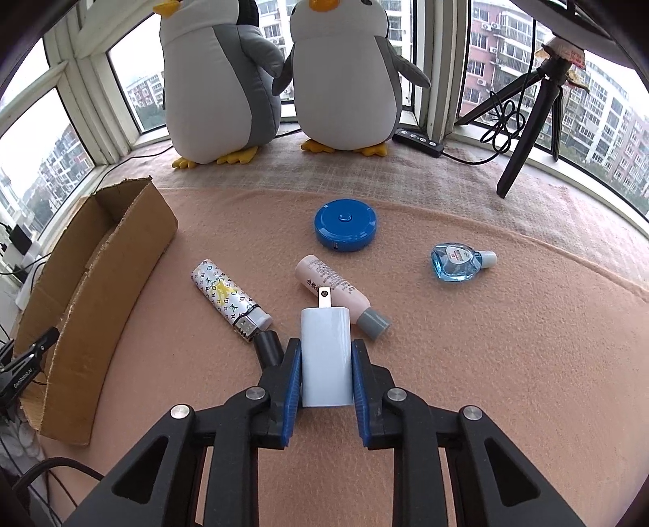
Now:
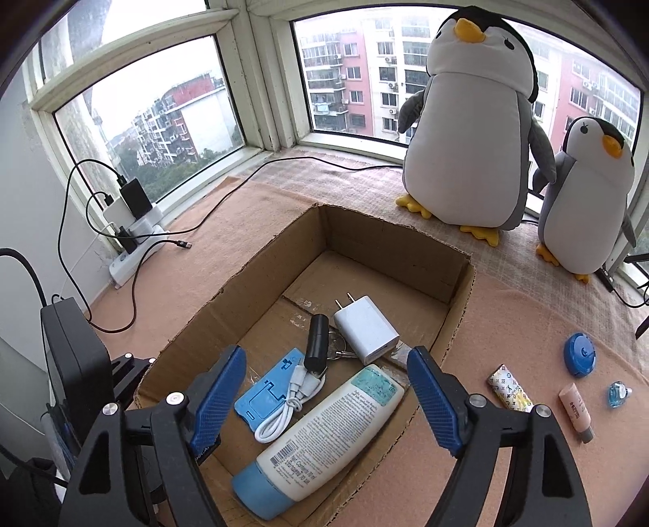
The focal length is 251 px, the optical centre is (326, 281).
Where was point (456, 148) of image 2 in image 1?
[181, 101]
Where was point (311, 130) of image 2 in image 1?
[140, 133]
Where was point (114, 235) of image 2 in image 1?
[12, 272]
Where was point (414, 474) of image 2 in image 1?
[136, 381]
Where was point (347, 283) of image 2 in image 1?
hidden
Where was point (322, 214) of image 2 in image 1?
[97, 199]
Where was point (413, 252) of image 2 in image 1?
[135, 197]
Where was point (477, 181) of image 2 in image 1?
[204, 116]
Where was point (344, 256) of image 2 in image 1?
hidden
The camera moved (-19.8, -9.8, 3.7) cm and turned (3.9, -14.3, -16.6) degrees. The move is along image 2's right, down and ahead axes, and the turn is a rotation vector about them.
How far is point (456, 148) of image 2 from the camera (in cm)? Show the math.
Match in image 1: (181, 101)
Lens distortion: too large to triangulate
Depth ≈ 22.5 cm
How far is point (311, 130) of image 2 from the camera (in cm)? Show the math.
Match in image 1: (140, 133)
Lens distortion: too large to triangulate
Depth ≈ 50.9 cm
